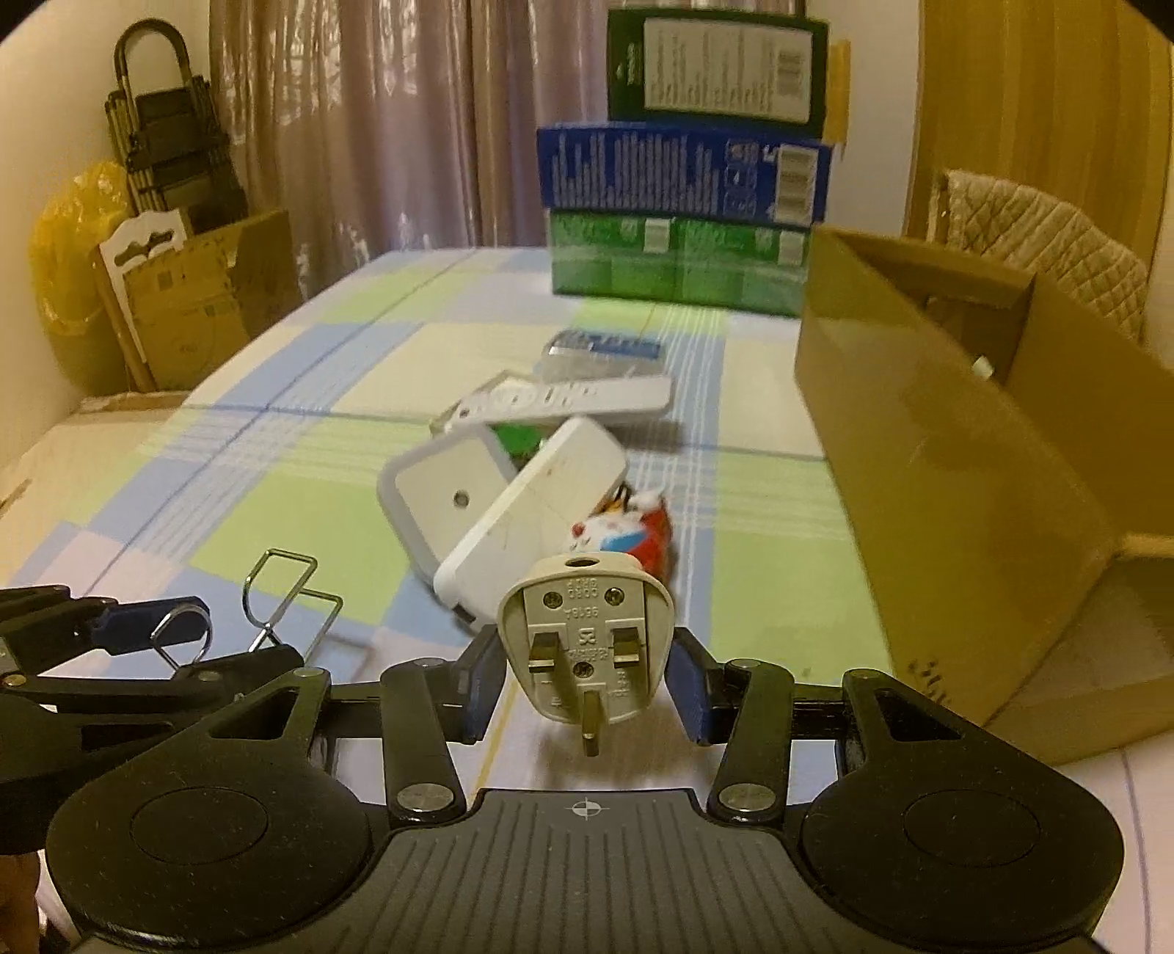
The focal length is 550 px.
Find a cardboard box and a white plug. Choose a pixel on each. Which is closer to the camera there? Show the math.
Cardboard box: at (202, 299), depth: about 93.8 cm
White plug: at (585, 627), depth: about 13.4 cm
Depths: 13.4 < 93.8
Closer: white plug
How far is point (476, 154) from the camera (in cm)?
128.7
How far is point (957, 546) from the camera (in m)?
0.16
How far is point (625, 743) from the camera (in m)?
0.19
